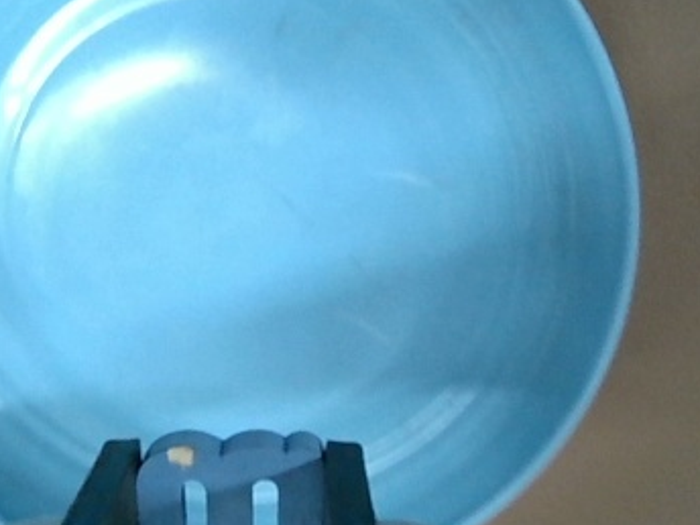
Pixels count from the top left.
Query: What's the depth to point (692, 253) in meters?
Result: 0.219 m.
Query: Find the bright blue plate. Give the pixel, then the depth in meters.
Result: (29, 228), 0.204 m
